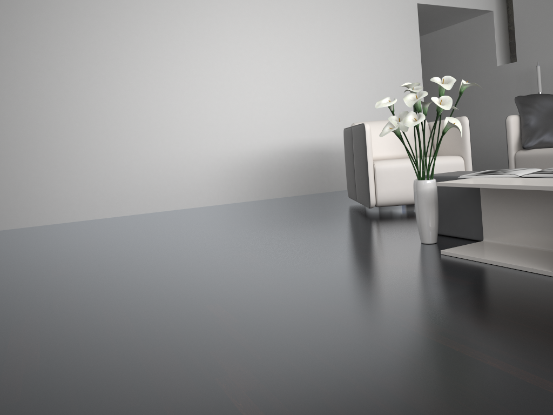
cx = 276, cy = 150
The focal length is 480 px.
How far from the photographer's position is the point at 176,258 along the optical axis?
2.39m

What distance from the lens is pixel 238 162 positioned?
4921 mm

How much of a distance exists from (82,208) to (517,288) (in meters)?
3.69

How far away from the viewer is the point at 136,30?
4.51 m

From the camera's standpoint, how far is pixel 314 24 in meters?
5.38

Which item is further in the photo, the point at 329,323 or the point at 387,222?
the point at 387,222

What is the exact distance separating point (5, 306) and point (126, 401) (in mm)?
1022

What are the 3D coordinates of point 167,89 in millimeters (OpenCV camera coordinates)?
(-1057, -592, 4621)

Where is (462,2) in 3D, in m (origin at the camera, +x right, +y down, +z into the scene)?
(2.50, -2.00, 6.42)

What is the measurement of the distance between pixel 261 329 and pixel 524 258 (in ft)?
3.72

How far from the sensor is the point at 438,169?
336 cm

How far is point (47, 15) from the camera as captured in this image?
4.18 metres

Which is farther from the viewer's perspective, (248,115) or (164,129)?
(248,115)

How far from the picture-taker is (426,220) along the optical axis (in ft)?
7.52

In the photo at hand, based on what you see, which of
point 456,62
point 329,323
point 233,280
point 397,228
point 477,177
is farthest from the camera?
point 456,62

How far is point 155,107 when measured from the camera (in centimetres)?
456

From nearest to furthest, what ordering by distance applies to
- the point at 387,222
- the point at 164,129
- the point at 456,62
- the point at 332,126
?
the point at 387,222, the point at 164,129, the point at 332,126, the point at 456,62

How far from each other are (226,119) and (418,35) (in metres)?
2.85

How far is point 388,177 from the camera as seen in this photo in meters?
3.35

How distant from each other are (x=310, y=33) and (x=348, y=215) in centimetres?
260

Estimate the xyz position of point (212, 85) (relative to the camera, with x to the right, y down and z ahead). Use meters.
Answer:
(-0.65, -0.66, 4.83)

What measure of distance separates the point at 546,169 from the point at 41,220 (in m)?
3.82

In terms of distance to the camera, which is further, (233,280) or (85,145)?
(85,145)
